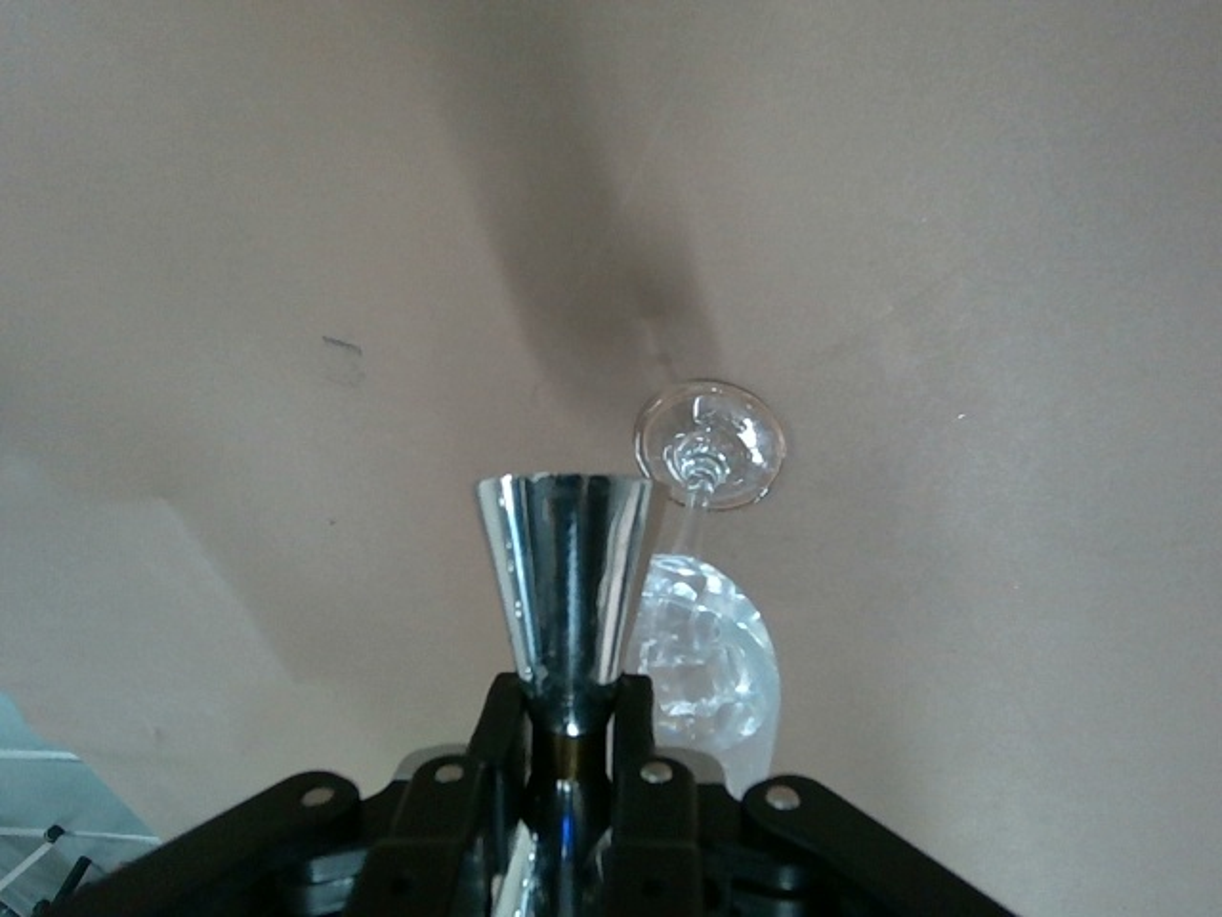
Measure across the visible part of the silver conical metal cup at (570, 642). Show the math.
Actual size ≈ 5.0 cm
Opposite edges: (570, 474), (570, 734)
Apparent size = 734 - 474 = 260 px
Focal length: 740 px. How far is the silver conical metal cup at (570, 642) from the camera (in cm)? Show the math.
Depth = focal length * actual size / apparent size = 740 * 5.0 / 260 = 14.2 cm
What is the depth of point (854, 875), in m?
0.09
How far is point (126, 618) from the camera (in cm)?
53.3
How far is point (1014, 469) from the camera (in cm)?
31.5
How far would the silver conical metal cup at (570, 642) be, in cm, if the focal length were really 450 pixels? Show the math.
Depth = focal length * actual size / apparent size = 450 * 5.0 / 260 = 8.7 cm
